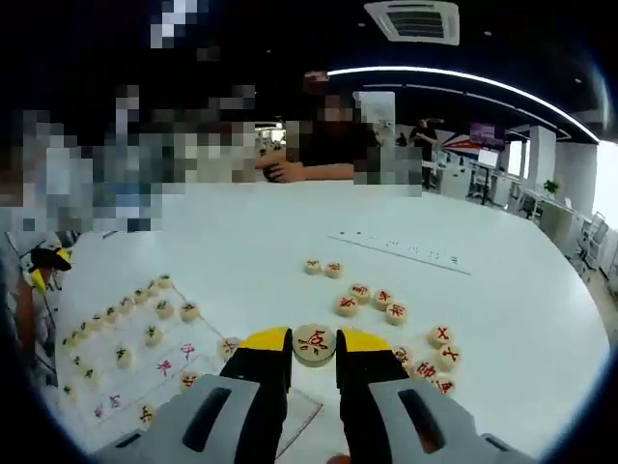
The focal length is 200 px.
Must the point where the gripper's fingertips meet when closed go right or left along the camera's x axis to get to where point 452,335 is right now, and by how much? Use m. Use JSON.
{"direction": "right", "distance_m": 0.136}

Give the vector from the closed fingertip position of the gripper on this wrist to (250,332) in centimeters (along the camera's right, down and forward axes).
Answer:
(-7.8, 5.1, 6.7)

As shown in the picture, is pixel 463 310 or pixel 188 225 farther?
pixel 188 225

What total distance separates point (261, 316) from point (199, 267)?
0.532 feet

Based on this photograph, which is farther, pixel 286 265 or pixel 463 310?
pixel 286 265

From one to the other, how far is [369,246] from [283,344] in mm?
302

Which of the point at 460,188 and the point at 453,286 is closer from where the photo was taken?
the point at 453,286

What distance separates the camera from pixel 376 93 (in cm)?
328.8

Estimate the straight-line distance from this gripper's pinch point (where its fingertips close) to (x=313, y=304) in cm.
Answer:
11.2

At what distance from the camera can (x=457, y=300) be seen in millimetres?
216

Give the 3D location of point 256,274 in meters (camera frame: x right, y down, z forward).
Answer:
(-0.084, 0.060, 0.292)

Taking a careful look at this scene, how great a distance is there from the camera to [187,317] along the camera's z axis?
0.638ft

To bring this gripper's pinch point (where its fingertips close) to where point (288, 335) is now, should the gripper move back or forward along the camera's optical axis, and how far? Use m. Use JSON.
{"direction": "back", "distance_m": 0.031}

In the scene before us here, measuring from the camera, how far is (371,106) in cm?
340.0

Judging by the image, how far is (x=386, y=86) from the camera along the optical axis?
3.487 meters

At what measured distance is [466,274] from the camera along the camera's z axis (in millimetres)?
263

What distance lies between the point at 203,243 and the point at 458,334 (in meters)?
0.459

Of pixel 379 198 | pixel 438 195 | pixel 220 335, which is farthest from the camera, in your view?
pixel 438 195

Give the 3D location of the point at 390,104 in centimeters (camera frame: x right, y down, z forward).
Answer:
(151.2, -250.5, 317.6)

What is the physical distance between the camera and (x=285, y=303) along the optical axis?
0.238 meters

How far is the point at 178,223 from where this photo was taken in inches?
19.30

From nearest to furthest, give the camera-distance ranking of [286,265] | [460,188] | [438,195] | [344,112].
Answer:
1. [286,265]
2. [438,195]
3. [344,112]
4. [460,188]

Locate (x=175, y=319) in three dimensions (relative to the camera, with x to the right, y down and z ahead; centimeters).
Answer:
(-17.2, 10.7, 19.5)

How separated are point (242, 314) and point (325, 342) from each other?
152mm

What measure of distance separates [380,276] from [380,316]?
78 mm

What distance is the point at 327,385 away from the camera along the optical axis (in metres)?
0.140

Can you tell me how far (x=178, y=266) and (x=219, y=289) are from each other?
12.0 cm
